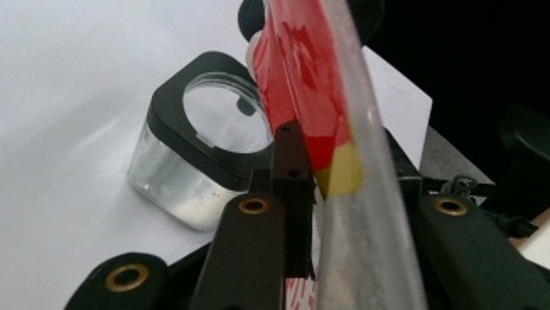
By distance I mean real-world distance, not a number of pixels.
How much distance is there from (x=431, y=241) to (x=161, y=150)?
0.16 meters

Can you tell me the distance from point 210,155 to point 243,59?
194mm

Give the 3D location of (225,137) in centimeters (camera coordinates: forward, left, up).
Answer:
(30.1, 4.0, 1.5)

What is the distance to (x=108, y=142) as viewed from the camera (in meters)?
0.25

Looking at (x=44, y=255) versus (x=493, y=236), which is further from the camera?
(x=44, y=255)

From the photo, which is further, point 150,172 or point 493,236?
point 150,172

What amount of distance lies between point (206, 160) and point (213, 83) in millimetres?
60

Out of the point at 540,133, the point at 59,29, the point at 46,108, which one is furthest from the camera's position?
the point at 540,133

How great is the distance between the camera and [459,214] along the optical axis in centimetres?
7.2

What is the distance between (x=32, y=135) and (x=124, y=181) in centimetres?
6.1

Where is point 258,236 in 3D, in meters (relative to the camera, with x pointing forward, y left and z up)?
(0.068, 0.003, -0.015)

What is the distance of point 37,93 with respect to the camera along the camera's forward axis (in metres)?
0.25

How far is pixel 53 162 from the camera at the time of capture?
231mm

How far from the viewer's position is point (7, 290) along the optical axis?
19.1cm

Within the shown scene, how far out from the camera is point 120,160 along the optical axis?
25.1 centimetres

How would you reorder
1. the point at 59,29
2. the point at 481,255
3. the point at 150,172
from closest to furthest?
1. the point at 481,255
2. the point at 150,172
3. the point at 59,29

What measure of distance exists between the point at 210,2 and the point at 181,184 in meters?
0.24

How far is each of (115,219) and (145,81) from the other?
11.6 centimetres

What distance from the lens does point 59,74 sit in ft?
0.86

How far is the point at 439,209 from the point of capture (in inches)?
2.90

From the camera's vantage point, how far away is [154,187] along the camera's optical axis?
227mm

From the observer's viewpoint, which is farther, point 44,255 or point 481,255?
point 44,255

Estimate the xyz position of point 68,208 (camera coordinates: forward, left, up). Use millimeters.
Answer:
(222, 122, -31)
